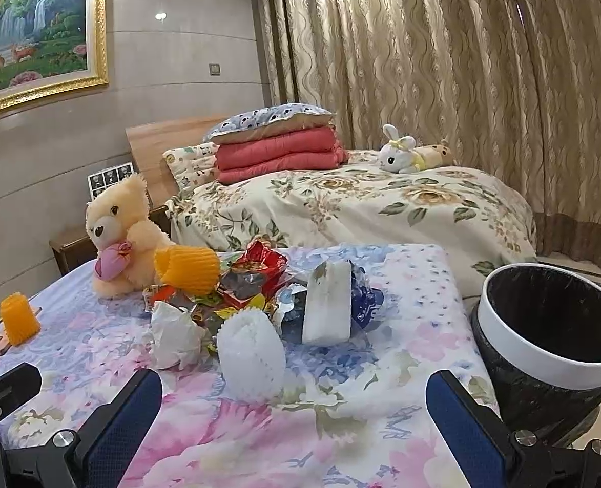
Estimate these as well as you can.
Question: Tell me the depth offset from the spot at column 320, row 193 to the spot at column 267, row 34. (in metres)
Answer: 1.057

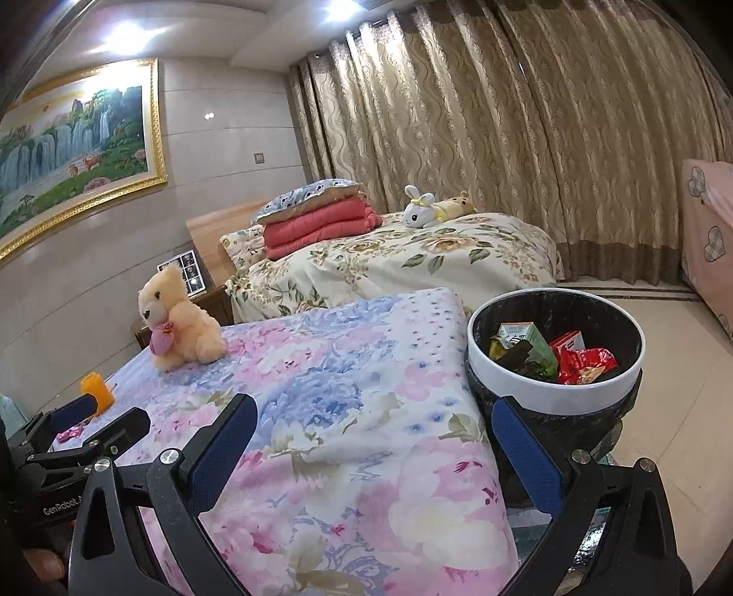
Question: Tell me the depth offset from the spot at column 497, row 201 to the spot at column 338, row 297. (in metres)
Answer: -0.597

